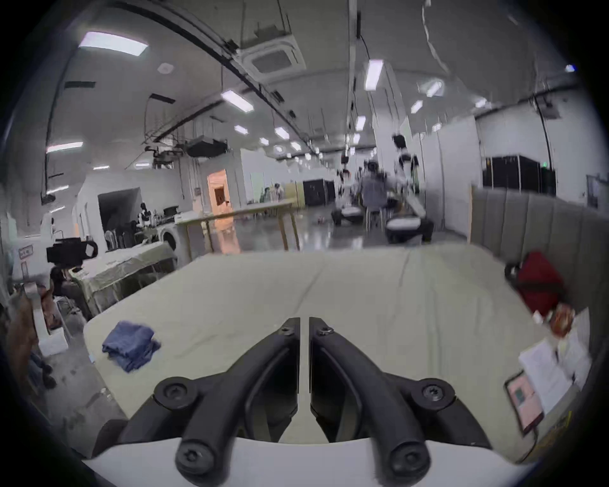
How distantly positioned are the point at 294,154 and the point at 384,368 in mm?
8722

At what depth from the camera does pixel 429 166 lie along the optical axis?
9.234 ft

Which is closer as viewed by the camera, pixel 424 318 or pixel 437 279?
pixel 424 318

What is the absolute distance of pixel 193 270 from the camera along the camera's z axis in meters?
1.053

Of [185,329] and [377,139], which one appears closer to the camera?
[185,329]

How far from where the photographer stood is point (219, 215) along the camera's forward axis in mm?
2059

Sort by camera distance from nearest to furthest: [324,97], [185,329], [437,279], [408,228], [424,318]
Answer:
1. [424,318]
2. [185,329]
3. [437,279]
4. [408,228]
5. [324,97]

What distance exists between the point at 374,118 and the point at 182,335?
258.71 inches

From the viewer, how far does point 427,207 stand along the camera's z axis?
10.469ft

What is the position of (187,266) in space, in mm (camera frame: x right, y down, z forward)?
(-873, 172, 1157)

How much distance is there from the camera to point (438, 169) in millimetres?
2519

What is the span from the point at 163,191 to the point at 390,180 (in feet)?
26.694

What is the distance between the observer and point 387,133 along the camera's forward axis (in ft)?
15.157

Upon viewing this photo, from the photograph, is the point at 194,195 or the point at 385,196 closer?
the point at 385,196

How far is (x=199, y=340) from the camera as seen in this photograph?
43.6 cm

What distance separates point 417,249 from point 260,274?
0.895 m

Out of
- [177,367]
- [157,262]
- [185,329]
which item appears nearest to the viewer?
[177,367]

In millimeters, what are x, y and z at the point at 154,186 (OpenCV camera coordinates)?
(-6118, -2344, 5451)

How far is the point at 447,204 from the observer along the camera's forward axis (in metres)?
2.427

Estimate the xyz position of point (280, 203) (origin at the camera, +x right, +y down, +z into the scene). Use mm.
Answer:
(-264, -438, 1918)

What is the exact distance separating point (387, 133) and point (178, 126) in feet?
21.853

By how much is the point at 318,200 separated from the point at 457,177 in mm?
6291

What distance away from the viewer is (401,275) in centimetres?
67.4
